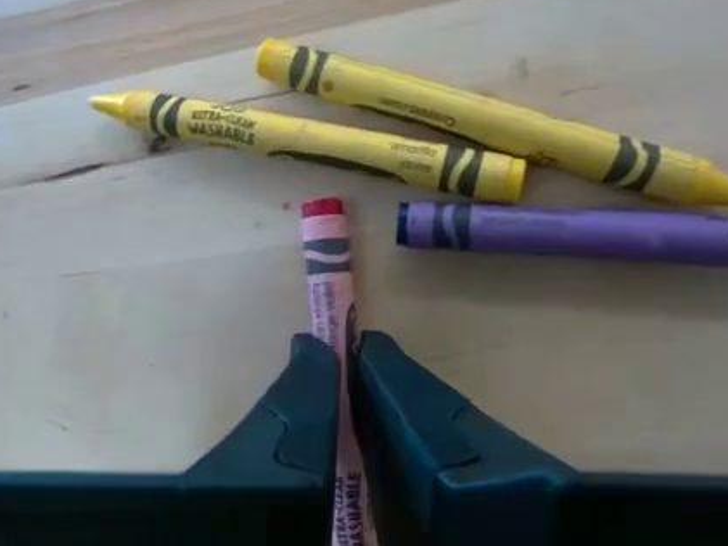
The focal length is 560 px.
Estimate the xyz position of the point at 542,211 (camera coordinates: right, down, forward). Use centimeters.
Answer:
(2.8, -1.0, 9.2)

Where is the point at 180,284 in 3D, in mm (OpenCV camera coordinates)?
(-36, 2, 105)

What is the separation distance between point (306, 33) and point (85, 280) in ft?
0.214

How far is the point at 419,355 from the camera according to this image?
0.098 m

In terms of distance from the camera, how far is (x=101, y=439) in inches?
4.22

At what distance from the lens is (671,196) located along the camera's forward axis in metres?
0.091

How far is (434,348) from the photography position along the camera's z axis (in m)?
0.098

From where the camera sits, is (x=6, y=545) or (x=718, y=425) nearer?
(x=6, y=545)

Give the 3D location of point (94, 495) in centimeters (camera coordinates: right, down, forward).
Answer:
(-1.6, 1.4, 3.2)

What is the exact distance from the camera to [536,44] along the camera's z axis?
9.7 cm

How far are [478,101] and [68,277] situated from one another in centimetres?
8.6

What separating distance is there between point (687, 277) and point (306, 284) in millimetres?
61

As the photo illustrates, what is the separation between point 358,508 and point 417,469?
0.113ft

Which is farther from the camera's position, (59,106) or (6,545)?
(59,106)

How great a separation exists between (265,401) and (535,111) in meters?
0.064

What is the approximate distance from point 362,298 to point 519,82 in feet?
0.148

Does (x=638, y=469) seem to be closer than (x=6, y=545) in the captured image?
No

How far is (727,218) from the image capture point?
0.291 feet

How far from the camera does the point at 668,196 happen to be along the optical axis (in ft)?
0.300

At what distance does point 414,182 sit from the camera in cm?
9.6

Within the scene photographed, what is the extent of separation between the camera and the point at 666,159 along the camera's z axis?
89 mm
